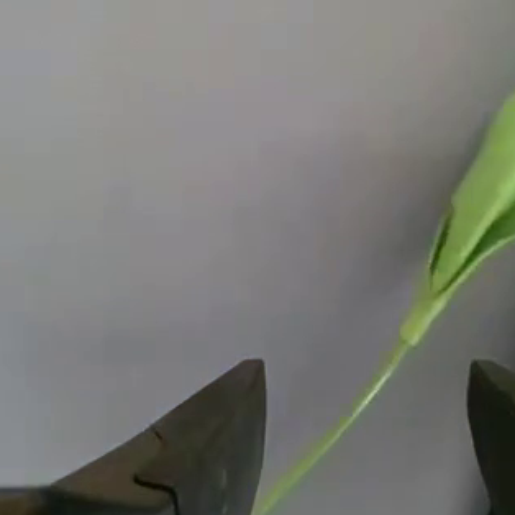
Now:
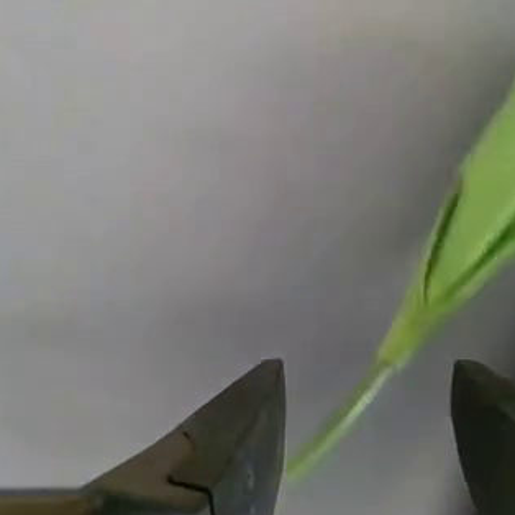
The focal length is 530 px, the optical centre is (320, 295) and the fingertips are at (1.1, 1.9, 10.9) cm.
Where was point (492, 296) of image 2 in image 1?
[489, 303]
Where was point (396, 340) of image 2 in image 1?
[410, 321]
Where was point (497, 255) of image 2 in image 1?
[482, 255]
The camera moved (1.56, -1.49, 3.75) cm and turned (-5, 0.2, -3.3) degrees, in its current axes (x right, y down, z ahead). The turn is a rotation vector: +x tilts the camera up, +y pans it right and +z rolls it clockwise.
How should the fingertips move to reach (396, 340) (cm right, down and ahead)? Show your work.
Match in image 1: (410, 321)
Lens distortion: small
With the camera's turn undone = (410, 321) rotated by (5, -0.2, 3.3) degrees = (408, 280)
Disparity in y = 280 − 340 = -60 px
Pixels from centre = 280 − 295 = -15 px
Depth = (focal length × move down − pixels from centre × move ahead) ÷ disparity = (530 × (-1.49) − (-15) × 3.75) ÷ (-60) = (-789.7 − (-56.25)) ÷ (-60) = -733.45 ÷ (-60) = 12.2 cm
Right of the camera = (x − centre x) × depth ÷ focal length = (396 − 320) × 12.2 ÷ 530 = 1.7 cm
Down from the camera = (y − centre y) × depth ÷ focal length = (340 − 295) × 12.2 ÷ 530 = 1.0 cm
Offset = (right, down, depth) − fingertips = (1.7, 1.0, 12.2) − (1.1, 1.9, 10.9) = (0.6, -0.9, 1.3) cm
Between the fingers? maybe
